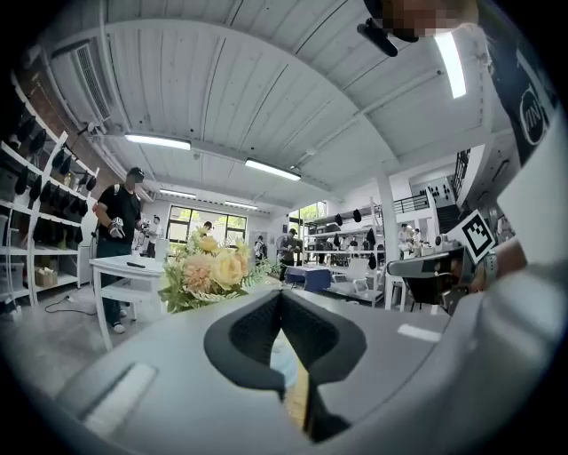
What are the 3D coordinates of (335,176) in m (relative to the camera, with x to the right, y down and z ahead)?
(1.483, -1.291, 3.294)

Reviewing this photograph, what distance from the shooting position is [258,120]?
5.860ft

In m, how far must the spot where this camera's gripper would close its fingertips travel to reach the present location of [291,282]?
2.863

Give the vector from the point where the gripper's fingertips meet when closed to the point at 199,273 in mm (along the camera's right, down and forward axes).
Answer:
(-110, 8, 38)

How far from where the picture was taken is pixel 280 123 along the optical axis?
1838mm

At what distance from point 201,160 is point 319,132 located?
8.537 feet

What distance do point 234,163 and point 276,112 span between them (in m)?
1.602

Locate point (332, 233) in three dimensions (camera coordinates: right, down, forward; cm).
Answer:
(119.0, 19.6, 292.7)

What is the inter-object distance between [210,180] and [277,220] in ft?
10.347

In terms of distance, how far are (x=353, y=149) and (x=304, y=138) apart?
1.036 meters

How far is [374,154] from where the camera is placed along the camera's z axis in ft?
7.431

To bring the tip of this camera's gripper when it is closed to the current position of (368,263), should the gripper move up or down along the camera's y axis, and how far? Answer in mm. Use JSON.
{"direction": "down", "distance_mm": 624}

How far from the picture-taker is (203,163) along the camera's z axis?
278.6cm

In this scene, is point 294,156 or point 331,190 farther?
point 331,190

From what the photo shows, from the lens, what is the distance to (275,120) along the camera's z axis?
178.5cm

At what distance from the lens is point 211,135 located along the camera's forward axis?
201.5 centimetres

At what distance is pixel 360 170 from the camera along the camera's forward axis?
9.481 feet

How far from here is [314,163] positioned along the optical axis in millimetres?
2845

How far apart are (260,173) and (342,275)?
3.047 m

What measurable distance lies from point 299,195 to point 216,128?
336.6 centimetres

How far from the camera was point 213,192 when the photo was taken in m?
3.914

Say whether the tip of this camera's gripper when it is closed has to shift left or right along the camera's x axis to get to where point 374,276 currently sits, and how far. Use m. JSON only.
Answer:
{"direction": "right", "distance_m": 1.642}

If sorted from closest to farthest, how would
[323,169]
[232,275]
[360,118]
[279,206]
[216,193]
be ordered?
[232,275], [360,118], [323,169], [216,193], [279,206]

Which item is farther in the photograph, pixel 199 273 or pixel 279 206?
pixel 279 206

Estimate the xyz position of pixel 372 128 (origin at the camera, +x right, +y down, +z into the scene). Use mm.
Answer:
(1354, -1420, 1479)

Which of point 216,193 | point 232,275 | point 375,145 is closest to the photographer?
point 232,275

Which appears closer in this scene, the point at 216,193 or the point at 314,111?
the point at 314,111
